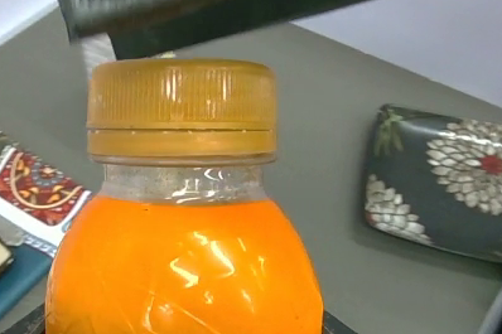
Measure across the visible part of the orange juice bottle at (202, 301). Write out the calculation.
Real span ≈ 5.5 cm
Endpoints: (47, 301), (321, 301)
Apparent span = 321 - 47 = 274 px
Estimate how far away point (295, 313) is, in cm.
9.1
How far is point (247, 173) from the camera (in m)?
0.10
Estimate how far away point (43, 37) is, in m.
0.72
